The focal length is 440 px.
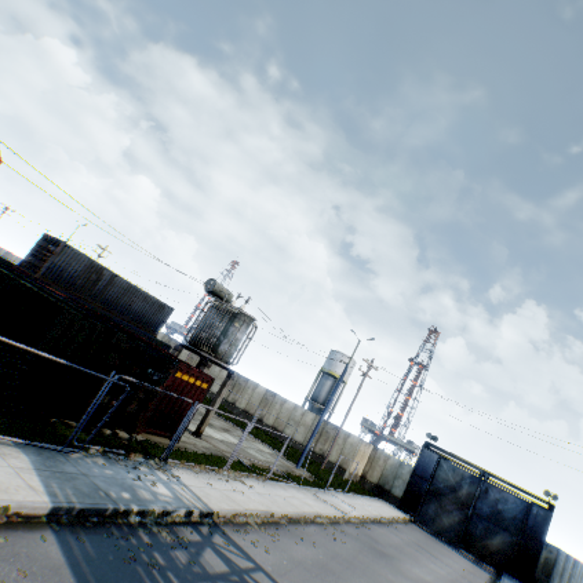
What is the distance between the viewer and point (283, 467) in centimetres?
2783

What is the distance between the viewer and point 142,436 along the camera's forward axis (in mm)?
17979

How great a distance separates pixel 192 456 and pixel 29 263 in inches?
893

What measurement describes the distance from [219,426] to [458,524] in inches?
844

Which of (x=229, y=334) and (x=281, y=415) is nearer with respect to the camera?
(x=229, y=334)

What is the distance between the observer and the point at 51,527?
8852 millimetres

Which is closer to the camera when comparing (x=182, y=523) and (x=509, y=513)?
(x=182, y=523)

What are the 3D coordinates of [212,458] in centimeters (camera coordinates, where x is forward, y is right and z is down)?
(2050, -329, 740)

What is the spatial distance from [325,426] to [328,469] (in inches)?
162

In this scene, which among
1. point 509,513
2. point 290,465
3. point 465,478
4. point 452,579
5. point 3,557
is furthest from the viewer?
point 465,478

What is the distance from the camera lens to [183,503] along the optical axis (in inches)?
505

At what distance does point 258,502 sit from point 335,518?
678 cm

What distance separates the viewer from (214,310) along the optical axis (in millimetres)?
23716

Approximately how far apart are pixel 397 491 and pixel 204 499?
97.4ft

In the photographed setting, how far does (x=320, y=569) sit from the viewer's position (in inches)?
538

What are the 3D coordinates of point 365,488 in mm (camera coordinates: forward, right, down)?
(39970, 6982, 17770)

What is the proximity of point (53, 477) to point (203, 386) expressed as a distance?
9.53m

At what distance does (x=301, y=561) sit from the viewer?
13550 mm

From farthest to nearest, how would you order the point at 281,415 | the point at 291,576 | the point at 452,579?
the point at 281,415
the point at 452,579
the point at 291,576

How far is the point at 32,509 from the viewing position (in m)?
8.88

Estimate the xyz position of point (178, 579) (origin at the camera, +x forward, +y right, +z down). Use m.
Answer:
(9.15, -2.09, 5.57)

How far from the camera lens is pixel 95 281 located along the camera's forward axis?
3622cm

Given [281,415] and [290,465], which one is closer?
[290,465]
